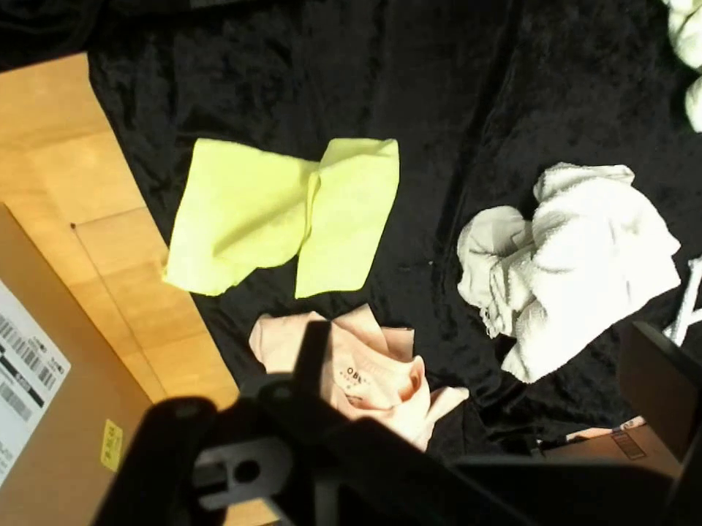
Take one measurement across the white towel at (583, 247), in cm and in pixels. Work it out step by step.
Actual span ≈ 20.8 cm
Edge pixels: (482, 314), (650, 203)
Span in pixels = √((650 − 482)² + (314 − 203)²) = 201 px
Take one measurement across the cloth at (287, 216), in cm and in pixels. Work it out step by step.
Actual span ≈ 20.4 cm
Edge pixels: (177, 213), (385, 220)
Span in pixels = √((385 − 177)² + (220 − 213)²) = 208 px
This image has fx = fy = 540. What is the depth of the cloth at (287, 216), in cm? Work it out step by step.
Depth = focal length × actual span / span in pixels = 540 × 20.4 / 208 = 53.0 cm
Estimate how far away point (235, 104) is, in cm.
49.7
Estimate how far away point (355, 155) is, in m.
0.509
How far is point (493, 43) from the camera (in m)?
0.513
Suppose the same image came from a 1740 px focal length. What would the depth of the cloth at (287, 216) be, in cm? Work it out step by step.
Depth = focal length × actual span / span in pixels = 1740 × 20.4 / 208 = 170.7 cm
